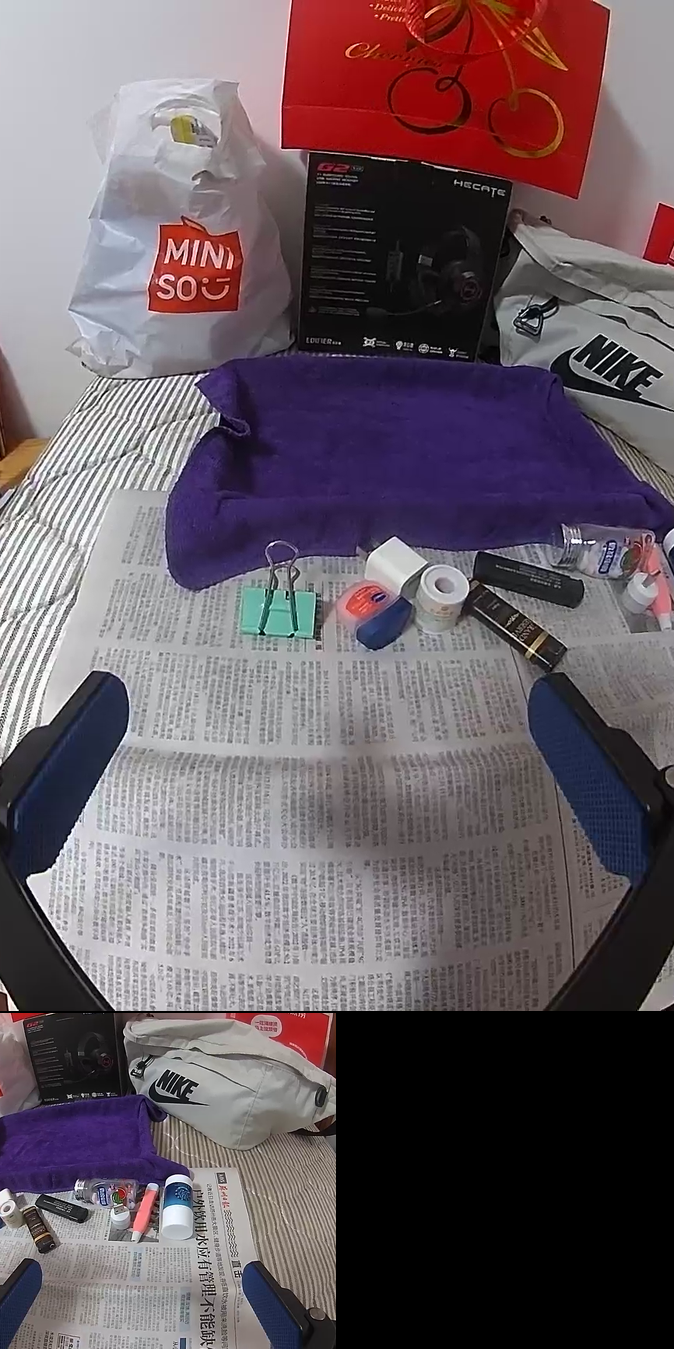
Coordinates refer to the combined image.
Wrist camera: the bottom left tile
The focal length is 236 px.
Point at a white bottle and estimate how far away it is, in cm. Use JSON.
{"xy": [177, 1207], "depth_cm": 26.2}
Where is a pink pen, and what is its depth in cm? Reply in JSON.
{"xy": [144, 1211], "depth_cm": 28.9}
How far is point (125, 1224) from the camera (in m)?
0.28
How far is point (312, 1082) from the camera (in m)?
0.26
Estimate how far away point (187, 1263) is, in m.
0.25
